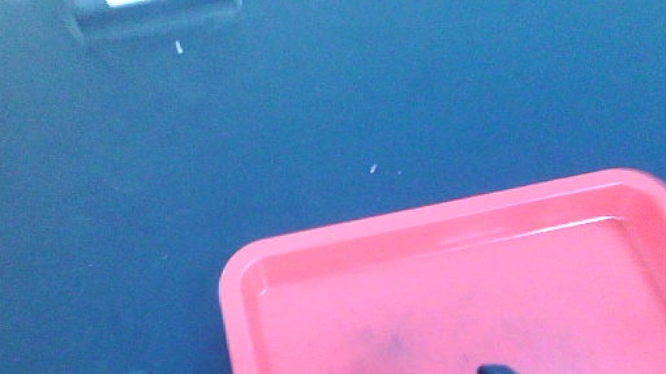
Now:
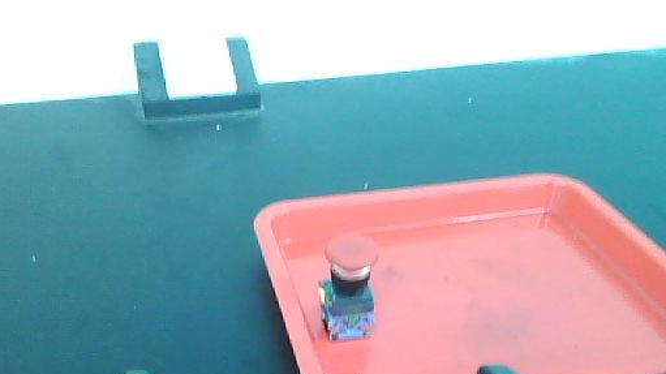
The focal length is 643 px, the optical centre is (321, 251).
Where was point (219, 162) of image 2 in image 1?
[181, 123]
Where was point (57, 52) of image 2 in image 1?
out of view
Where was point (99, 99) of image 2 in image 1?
out of view
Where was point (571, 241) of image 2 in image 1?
[639, 277]
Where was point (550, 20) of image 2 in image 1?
out of view
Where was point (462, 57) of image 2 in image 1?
out of view
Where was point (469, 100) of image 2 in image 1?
out of view
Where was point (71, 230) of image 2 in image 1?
out of view
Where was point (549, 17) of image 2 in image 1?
out of view
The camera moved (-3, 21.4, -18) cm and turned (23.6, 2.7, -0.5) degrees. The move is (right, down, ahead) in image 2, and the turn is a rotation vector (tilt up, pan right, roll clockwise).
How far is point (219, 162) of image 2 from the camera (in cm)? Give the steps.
Match in image 1: (181, 123)
Lens distortion: small
With the camera's turn undone = (181, 123) rotated by (-23.6, -2.7, 0.5) degrees = (148, 390)
Disparity in y = 390 - 162 = 228 px
Pixels from centre = 390 - 251 = 139 px
Depth = (focal length × move down - pixels from centre × move ahead) / disparity = (643 × 21.4 - 139 × (-18)) / 228 = (13760.2 - (-2502)) / 228 = 16262.2 / 228 = 71.3 cm
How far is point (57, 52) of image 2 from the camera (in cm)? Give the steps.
Match in image 1: out of view, so can't triangulate
Depth by eye ≈ 80.1 cm
